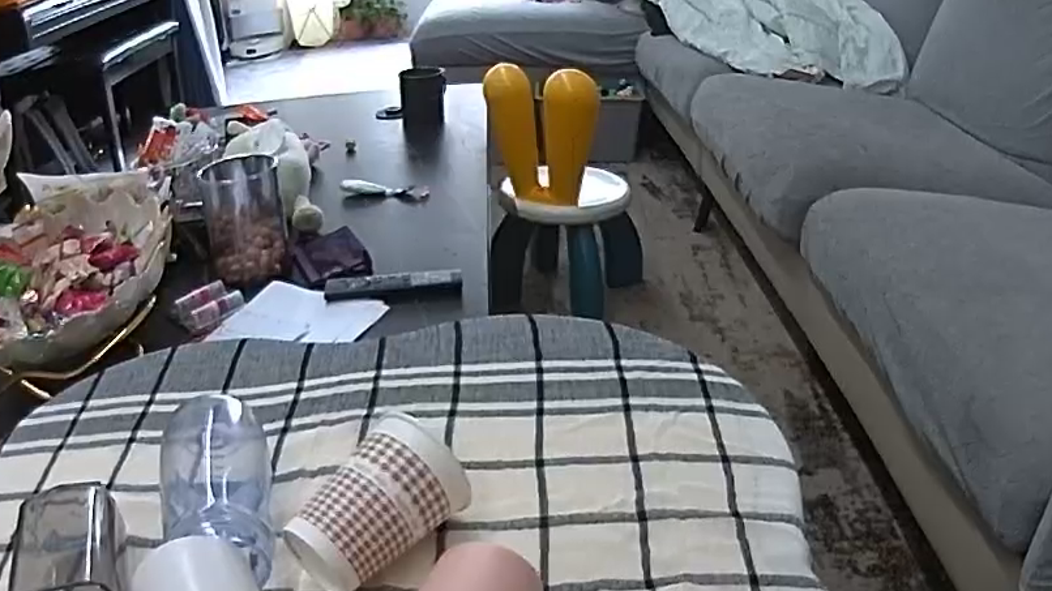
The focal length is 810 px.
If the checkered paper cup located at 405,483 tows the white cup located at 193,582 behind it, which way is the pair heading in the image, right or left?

right

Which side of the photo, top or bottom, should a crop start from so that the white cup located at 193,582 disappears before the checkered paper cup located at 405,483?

bottom

